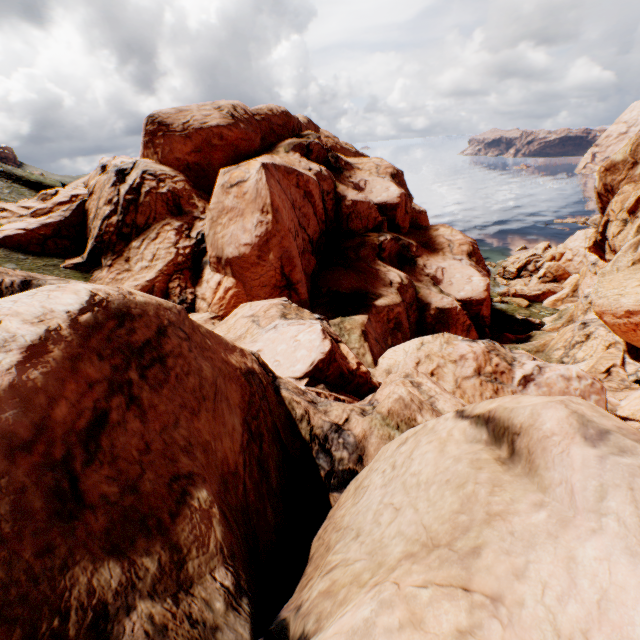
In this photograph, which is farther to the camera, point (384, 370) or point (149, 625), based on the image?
point (384, 370)

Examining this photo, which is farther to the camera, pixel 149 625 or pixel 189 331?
pixel 189 331

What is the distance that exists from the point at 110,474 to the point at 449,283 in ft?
130

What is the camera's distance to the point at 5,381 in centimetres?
131

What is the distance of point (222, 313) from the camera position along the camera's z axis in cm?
2755

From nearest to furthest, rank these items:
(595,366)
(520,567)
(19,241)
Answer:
(520,567)
(595,366)
(19,241)

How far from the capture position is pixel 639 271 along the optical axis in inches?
906

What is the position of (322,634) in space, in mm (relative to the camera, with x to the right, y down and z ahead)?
(9, 1142, 1162)

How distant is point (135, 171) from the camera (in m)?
32.2

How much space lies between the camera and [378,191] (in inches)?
1641

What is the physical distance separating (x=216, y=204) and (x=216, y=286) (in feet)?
23.7

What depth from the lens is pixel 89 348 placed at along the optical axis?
5.81 ft

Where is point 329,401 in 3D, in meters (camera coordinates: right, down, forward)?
(0.14, 1.24, 4.86)

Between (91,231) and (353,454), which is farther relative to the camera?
(91,231)

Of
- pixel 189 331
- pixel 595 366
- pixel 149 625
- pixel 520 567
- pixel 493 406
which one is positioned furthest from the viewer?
pixel 595 366

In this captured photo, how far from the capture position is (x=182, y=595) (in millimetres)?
1324

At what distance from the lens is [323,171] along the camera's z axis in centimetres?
3666

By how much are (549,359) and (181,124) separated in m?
42.9

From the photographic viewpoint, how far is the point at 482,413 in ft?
5.78

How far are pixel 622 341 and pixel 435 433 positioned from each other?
107 ft

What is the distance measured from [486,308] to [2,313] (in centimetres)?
4372

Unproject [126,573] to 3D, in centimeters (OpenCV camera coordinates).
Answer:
(-74, 97, 123)

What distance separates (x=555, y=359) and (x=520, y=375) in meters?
14.4
